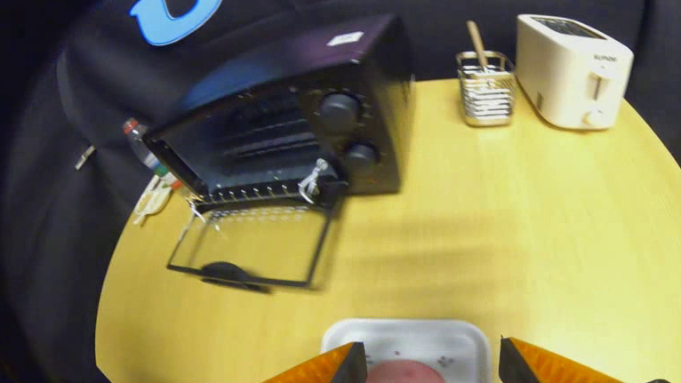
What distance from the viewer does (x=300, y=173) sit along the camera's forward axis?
388 millimetres

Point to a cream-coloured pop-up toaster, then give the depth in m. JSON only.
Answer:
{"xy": [572, 74], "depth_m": 0.252}

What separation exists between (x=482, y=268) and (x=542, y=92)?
11.99 inches

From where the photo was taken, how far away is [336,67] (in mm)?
226

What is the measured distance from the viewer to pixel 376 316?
0.834 ft

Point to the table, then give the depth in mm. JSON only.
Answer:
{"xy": [548, 251], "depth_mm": 225}

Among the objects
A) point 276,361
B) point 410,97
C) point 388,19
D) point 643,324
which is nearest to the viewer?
point 643,324

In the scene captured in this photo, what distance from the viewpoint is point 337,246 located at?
1.063 ft

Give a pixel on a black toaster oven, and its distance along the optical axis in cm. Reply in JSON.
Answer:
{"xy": [280, 117], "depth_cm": 46.5}

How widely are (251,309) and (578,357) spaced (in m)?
0.353

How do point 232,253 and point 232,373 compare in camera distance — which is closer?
point 232,373

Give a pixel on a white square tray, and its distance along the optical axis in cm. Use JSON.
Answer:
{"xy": [468, 340], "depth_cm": 20.0}

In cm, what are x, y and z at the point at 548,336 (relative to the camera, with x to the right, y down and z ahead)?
(17.1, 14.4, 17.3)

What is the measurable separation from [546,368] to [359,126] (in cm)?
25.4

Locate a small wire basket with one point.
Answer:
[487,96]

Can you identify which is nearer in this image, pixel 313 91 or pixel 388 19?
pixel 313 91

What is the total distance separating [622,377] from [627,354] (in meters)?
0.027

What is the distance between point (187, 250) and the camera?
0.430 meters

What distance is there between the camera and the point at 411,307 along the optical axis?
0.247 m

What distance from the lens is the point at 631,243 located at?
0.606 feet

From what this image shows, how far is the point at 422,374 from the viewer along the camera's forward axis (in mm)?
194

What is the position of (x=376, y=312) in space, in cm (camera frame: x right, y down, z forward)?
(2.9, 13.3, 25.7)
